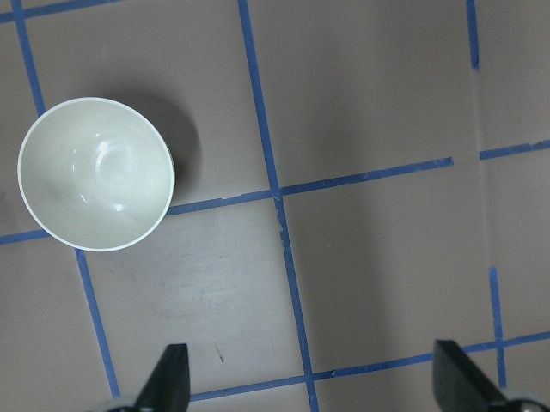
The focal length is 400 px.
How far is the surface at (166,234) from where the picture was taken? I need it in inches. 18
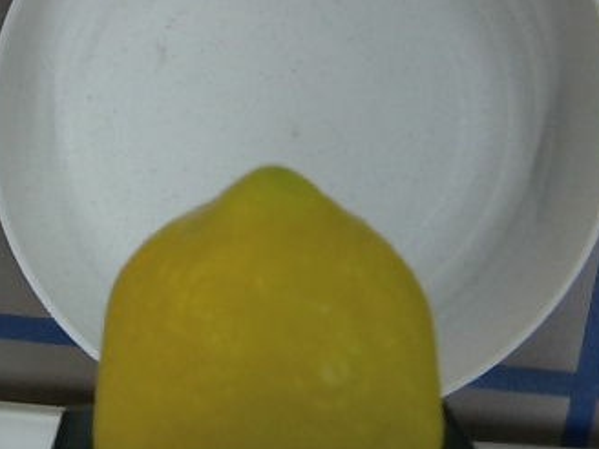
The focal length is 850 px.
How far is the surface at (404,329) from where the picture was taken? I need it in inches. 5
